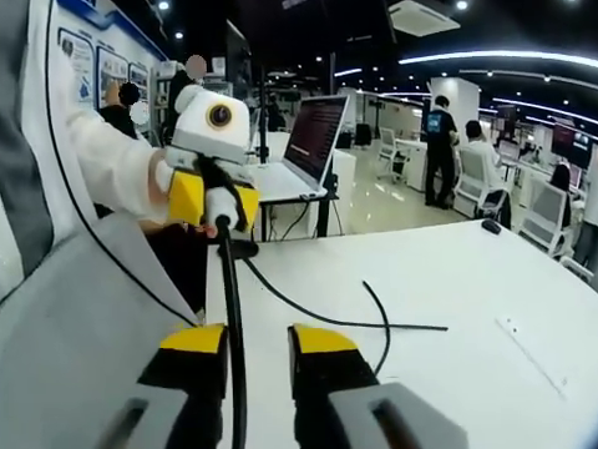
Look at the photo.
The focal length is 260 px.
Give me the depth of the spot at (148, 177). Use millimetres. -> 278 millimetres.
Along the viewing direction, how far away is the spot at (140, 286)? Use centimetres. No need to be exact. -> 29 centimetres.
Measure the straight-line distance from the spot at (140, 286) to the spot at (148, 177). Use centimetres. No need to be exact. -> 14 centimetres.
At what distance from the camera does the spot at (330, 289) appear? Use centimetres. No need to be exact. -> 54 centimetres.
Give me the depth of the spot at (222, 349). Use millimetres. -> 89 millimetres.
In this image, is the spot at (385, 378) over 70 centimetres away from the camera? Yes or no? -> No.
